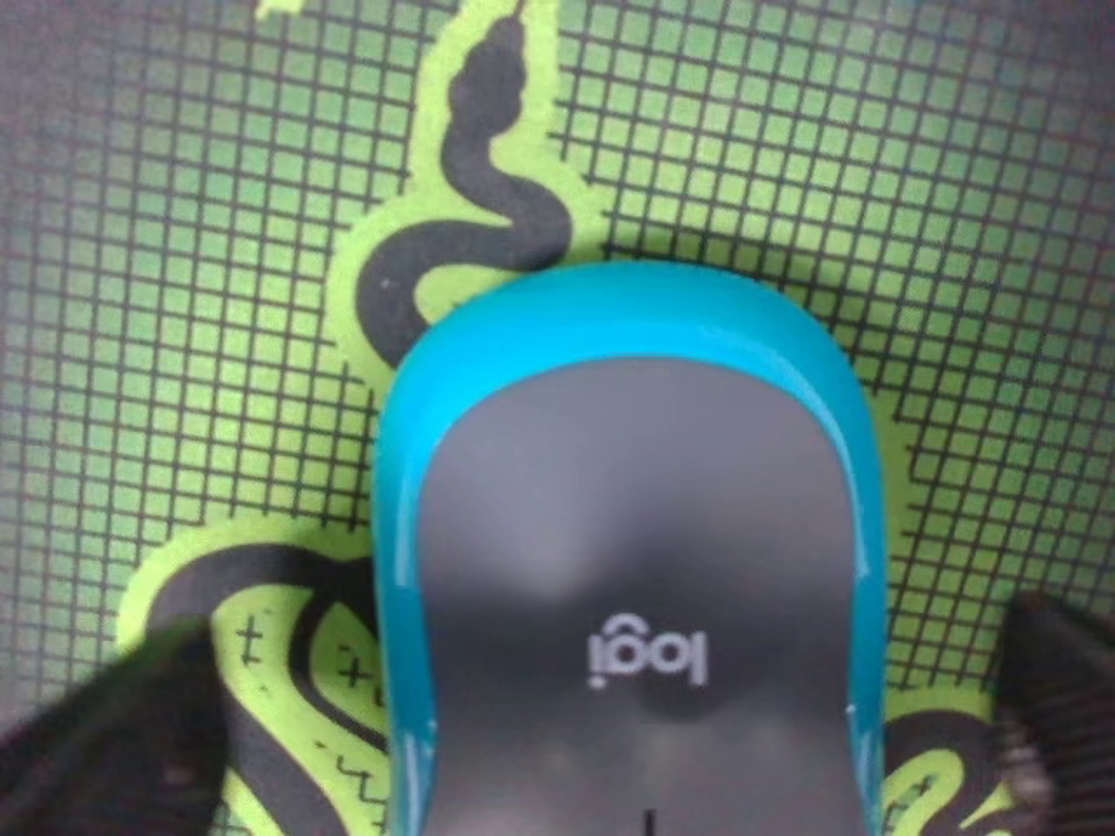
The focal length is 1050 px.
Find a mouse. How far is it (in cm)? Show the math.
Pixel: (628, 575)
Opposite edges: (375, 548), (884, 548)
Span in the image = 884 - 375 = 509 px
Actual span: about 5.1 cm
Depth = focal length * actual span / span in the image = 1050 * 5.1 / 509 = 10.5 cm
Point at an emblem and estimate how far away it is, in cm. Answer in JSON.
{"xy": [488, 192], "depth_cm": 12.2}
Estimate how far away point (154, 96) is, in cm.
11.9
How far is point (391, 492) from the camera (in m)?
0.106
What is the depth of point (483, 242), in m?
0.124
